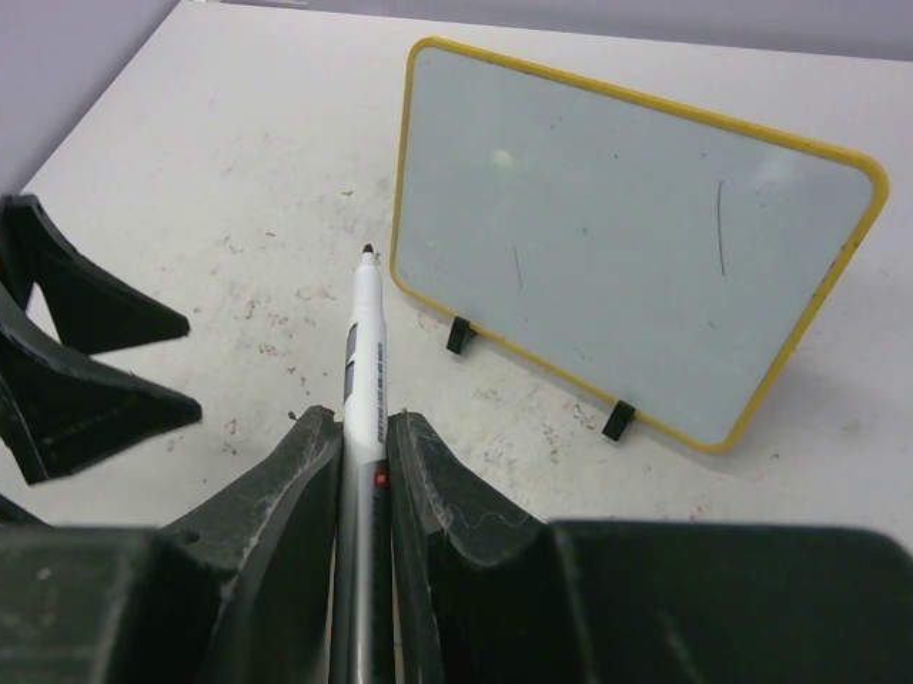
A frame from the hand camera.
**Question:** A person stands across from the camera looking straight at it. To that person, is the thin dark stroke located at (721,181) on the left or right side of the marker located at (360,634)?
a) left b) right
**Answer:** a) left

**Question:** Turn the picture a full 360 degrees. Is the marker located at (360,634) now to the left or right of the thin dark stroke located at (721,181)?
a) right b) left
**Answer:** b) left

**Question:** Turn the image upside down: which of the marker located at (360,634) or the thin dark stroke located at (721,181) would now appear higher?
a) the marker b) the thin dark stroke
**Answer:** a) the marker

